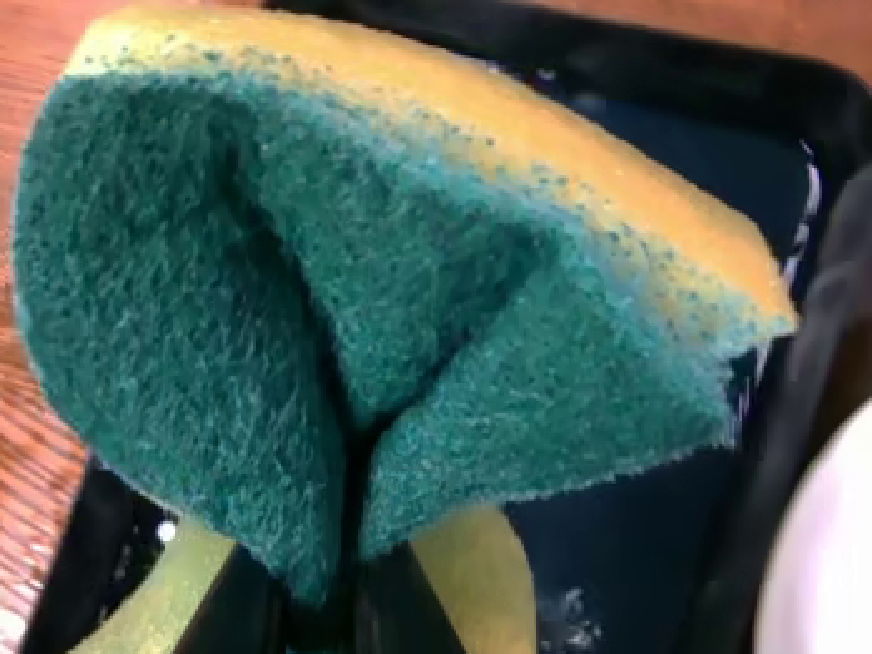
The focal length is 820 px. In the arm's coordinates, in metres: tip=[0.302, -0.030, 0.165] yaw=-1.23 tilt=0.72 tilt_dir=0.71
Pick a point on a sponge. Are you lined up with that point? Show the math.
Sponge: at (389, 306)
Going straight down, the gripper lands at: (318, 560)
Offset right in the image ≈ 0.014 m
Offset up in the image ≈ 0.026 m
Image right, in the arm's axes = (cos(yaw), sin(yaw)) = (cos(-1.23), sin(-1.23)) = (0.334, -0.942)
Image up, in the arm's axes = (-sin(yaw), cos(yaw)) = (0.942, 0.334)
Move = offset right · image right + offset up · image up = 0.014 · (0.334, -0.942) + 0.026 · (0.942, 0.334) = (0.029, -0.005) m
Target = tip + move = (0.302, -0.030) + (0.029, -0.005) = (0.331, -0.035) m
Length of the move = √(0.029² + (-0.005)²) = 0.029 m
Lined up (within 0.02 m)? 0.029 ≥ 0.02, so no
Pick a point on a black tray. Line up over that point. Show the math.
Black tray: at (745, 116)
Going straight down, the gripper lands at: (318, 560)
Offset right in the image ≈ 0.080 m
Offset up in the image ≈ 0.106 m
Image right, in the arm's axes = (cos(yaw), sin(yaw)) = (cos(-1.23), sin(-1.23)) = (0.334, -0.942)
Image up, in the arm's axes = (-sin(yaw), cos(yaw)) = (0.942, 0.334)
Move = offset right · image right + offset up · image up = 0.080 · (0.334, -0.942) + 0.106 · (0.942, 0.334) = (0.127, -0.040) m
Target = tip + move = (0.302, -0.030) + (0.127, -0.040) = (0.429, -0.070) m
Length of the move = √(0.127² + (-0.040)²) = 0.133 m
Lined up to begin with (within 0.02 m)? 0.133 ≥ 0.02, so no
